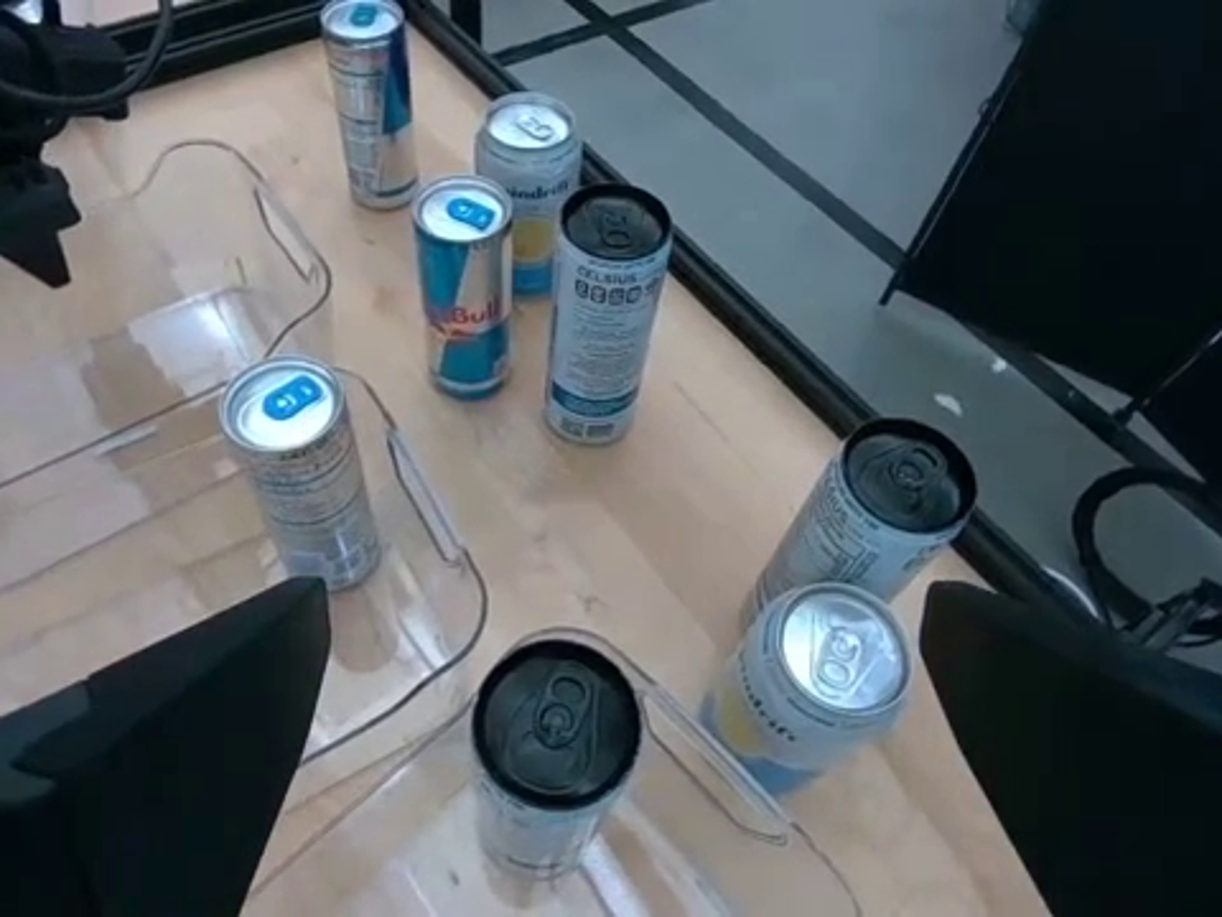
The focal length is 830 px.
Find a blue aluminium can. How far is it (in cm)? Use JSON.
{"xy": [462, 205], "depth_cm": 43.4}
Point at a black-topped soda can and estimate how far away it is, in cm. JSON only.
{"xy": [887, 510], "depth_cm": 31.9}
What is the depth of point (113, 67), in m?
0.417
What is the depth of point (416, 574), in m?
0.466
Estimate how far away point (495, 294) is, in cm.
46.0
